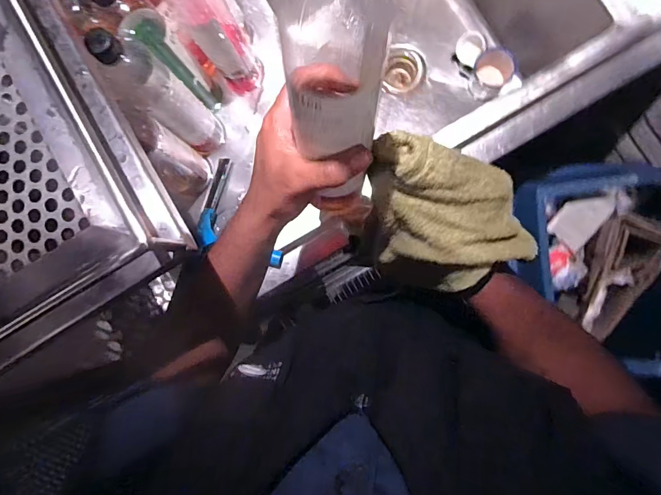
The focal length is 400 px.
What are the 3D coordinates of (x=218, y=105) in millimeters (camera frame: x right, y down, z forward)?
(-193, -245, 688)

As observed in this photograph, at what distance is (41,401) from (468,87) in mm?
970

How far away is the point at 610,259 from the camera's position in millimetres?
674

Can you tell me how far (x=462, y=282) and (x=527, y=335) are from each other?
3.11 inches

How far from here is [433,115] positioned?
93.1cm

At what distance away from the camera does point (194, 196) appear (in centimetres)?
67.0

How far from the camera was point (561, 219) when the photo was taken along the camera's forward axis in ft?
2.568

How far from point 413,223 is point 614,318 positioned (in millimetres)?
583

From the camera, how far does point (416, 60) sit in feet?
3.056

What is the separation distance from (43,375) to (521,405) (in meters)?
0.479

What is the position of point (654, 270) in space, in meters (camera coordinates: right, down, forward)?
(0.532, 0.038, 0.654)

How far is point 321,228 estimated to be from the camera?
0.641 m

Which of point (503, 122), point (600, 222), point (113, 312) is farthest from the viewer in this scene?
point (600, 222)

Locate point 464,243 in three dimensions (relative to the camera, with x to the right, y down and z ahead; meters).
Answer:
(0.113, -0.004, 0.336)

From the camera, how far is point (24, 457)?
1.344ft

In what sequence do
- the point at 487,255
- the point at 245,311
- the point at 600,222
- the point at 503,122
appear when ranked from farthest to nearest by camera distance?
the point at 600,222
the point at 503,122
the point at 245,311
the point at 487,255

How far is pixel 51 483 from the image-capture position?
428 mm

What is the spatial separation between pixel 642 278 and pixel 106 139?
79.9 centimetres

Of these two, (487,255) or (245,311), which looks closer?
(487,255)

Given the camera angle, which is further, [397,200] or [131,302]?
[131,302]

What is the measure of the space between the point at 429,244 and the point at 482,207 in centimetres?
5.5

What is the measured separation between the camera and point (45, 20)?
0.894 ft

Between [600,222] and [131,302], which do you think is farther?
[600,222]
